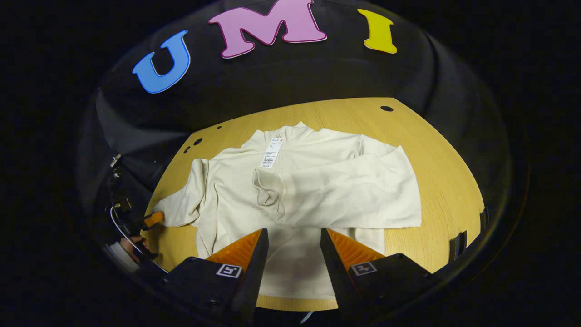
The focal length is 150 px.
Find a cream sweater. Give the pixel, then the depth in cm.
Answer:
[313,159], 35.7 cm

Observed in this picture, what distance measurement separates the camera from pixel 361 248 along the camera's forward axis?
0.091 metres

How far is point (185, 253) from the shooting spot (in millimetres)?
232

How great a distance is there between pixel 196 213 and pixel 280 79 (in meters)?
0.609

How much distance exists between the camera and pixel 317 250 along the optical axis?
0.201m

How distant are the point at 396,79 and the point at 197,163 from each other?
3.047ft

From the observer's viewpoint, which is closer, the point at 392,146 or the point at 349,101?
the point at 392,146

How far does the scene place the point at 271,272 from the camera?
185 mm

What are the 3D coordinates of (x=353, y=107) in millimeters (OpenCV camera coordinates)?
(257, -280, 522)

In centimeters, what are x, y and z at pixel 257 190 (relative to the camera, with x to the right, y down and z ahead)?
(-8.0, 6.2, 32.9)

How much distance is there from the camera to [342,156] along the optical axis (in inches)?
13.51

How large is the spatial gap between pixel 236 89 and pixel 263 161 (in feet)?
1.381

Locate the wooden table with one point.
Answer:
(445,181)

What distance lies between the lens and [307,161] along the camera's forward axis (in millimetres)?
358

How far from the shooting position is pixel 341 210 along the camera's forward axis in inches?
9.13

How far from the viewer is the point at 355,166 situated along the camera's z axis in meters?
0.295

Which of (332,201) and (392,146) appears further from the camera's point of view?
(392,146)

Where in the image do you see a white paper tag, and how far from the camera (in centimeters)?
[271,152], 40.9 centimeters

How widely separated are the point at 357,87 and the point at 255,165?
0.596 metres

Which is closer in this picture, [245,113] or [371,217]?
[371,217]
